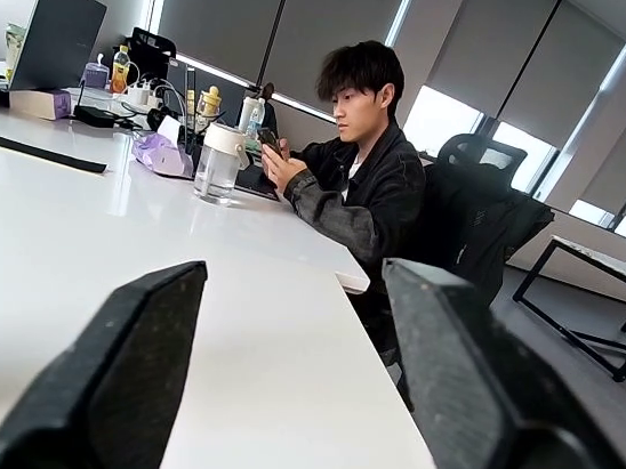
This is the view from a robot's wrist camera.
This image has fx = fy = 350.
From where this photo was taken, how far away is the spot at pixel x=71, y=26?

Maybe 78.7cm.

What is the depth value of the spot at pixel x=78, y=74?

It's roughly 91.8cm from the lens.

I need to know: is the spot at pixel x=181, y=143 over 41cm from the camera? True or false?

True.

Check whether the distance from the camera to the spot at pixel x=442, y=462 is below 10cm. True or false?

True.

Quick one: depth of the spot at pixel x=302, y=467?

That's 23.6cm.

